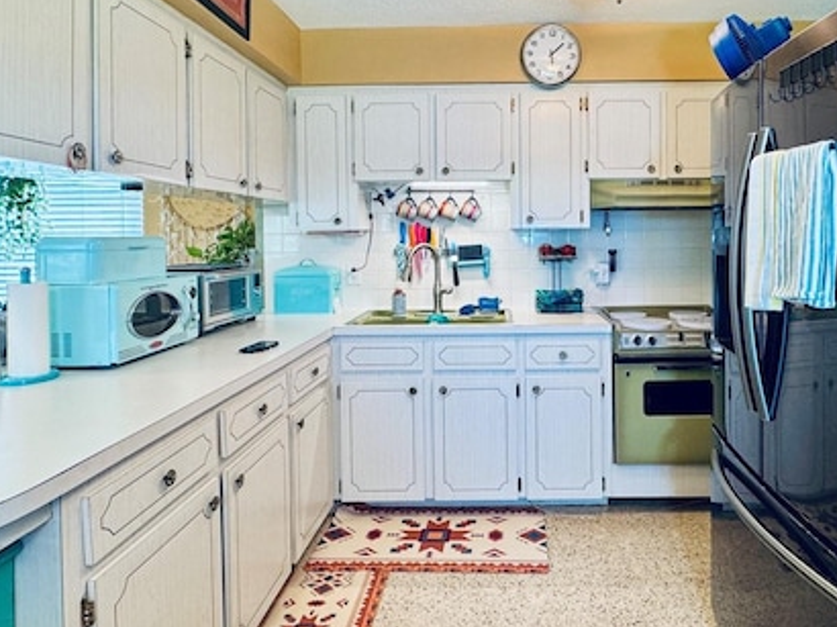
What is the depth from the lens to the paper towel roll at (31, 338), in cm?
159.4
